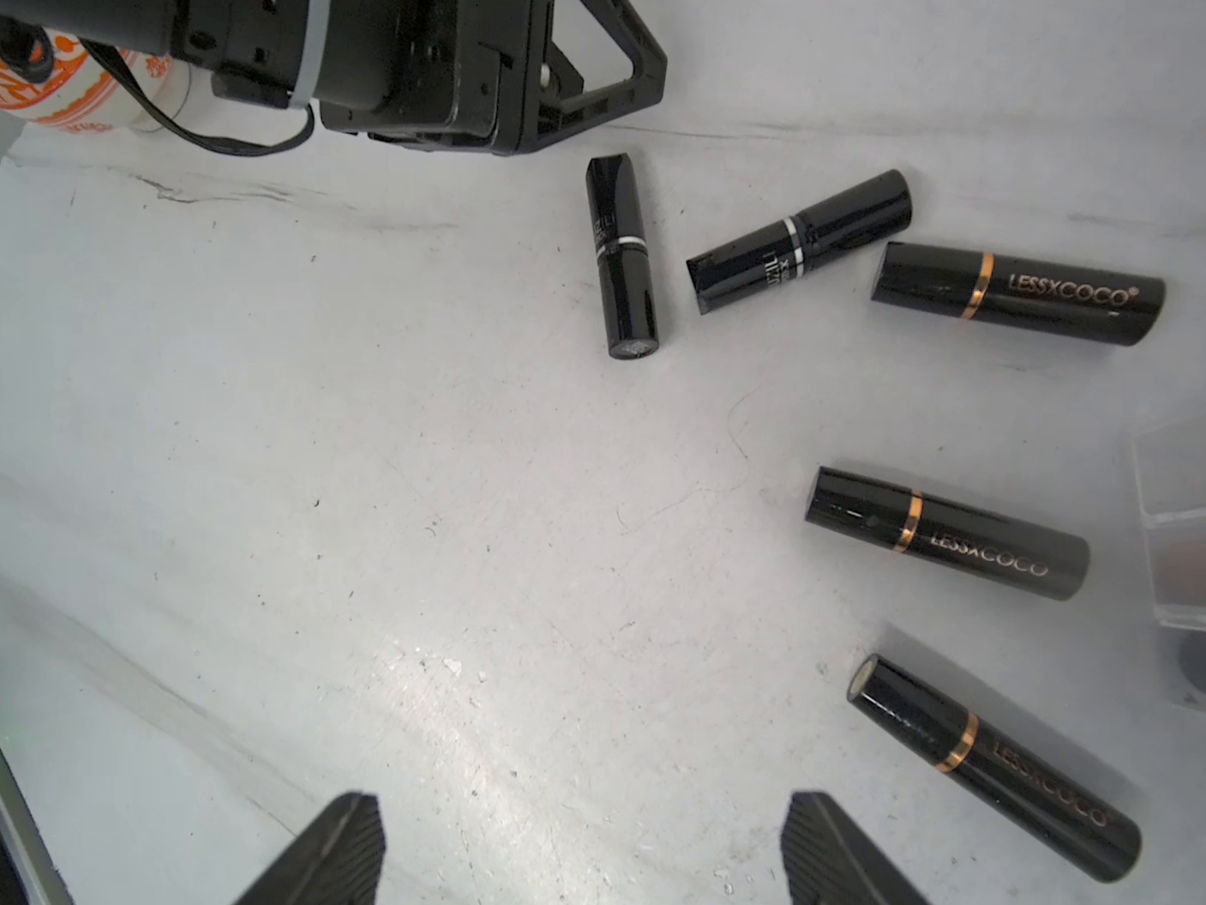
How wide does the glossy black lipstick at pixel [1018, 553] measure, in mm? Answer: 18 mm
